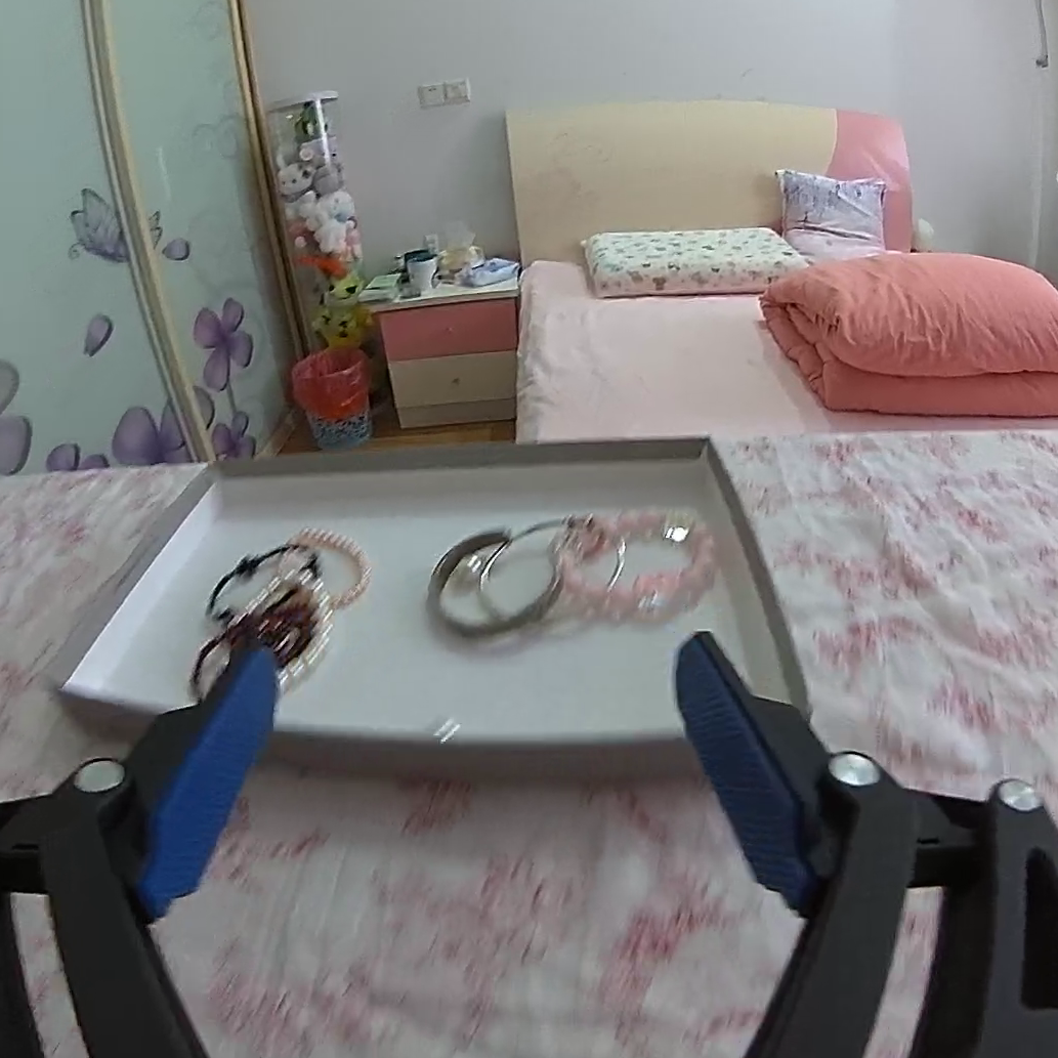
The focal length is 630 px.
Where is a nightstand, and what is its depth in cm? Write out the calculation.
Pixel: (453, 342)
Edge pixels: (443, 283), (456, 422)
Size in pixels = √((456 − 443)² + (422 − 283)²) = 140 px
Real size ≈ 46.0 cm
Distance from the camera = focal length × real size ÷ size in pixels = 630 × 46.0 ÷ 140 = 207.0 cm
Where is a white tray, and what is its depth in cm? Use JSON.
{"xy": [401, 693], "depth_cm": 26.3}
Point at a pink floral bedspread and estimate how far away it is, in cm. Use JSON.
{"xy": [389, 962], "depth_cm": 15.9}
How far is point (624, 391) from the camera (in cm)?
120.3
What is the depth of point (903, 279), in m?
0.983
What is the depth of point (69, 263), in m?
1.134
